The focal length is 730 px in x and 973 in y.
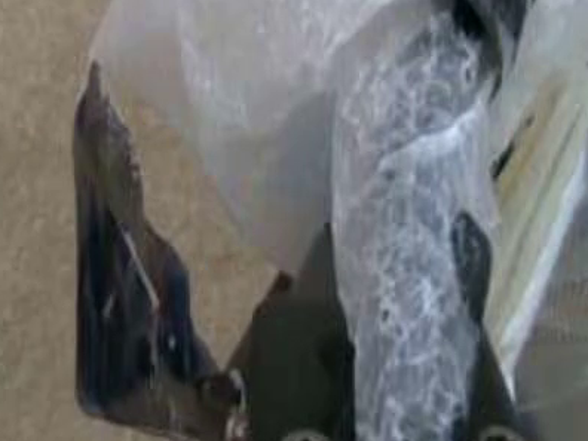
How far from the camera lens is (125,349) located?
152 mm

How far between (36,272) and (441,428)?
11.83 inches

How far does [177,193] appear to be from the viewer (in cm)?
38.9

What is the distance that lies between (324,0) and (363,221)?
0.03 meters

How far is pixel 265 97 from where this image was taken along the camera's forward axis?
13.7cm

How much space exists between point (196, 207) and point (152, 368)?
0.24m

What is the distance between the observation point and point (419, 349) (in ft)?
0.35

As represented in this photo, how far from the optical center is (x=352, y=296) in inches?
4.49

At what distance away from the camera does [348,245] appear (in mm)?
116

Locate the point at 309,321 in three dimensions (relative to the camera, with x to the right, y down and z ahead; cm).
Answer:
(0.3, 1.3, 12.1)

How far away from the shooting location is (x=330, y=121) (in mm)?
131

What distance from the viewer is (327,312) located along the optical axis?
122 millimetres

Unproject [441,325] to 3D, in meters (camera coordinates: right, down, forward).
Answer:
(0.022, 0.012, 0.108)

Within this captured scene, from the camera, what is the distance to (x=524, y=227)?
0.15 m

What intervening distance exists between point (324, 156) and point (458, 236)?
0.03 m

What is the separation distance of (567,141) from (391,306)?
0.07m

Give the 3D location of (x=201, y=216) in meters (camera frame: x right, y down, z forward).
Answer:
(-0.049, -0.001, 0.388)
